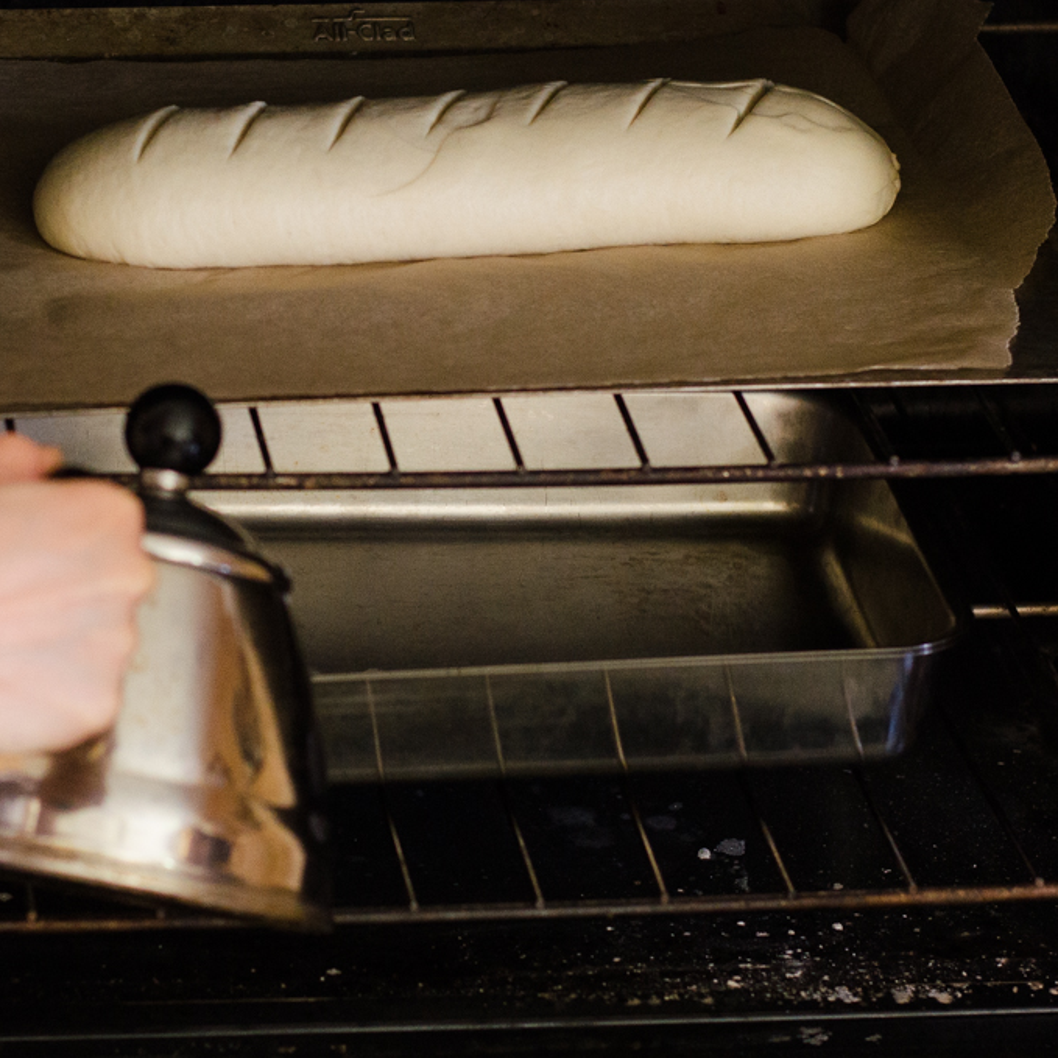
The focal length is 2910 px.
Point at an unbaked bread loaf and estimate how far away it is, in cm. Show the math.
Pixel: (465, 178)
Edges: (36, 192), (892, 158)
Size in the image = √((892 − 36)² + (192 − 158)²) = 857 px
Real size ≈ 28.0 cm
Distance = focal length × real size / size in the image = 2910 × 28.0 / 857 = 95.1 cm
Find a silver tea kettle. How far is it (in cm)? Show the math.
Pixel: (170, 731)
Edges: (91, 881), (222, 423)
Size in the image = √((222 − 91)² + (881 − 423)²) = 476 px
Real size ≈ 11.5 cm
Distance = focal length × real size / size in the image = 2910 × 11.5 / 476 = 70.3 cm
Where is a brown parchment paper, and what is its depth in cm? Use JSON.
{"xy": [44, 327], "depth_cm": 91.9}
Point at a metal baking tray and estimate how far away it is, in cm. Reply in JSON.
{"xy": [602, 617], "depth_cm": 93.5}
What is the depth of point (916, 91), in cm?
100.2
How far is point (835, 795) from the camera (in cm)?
87.5
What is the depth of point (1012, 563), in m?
0.967
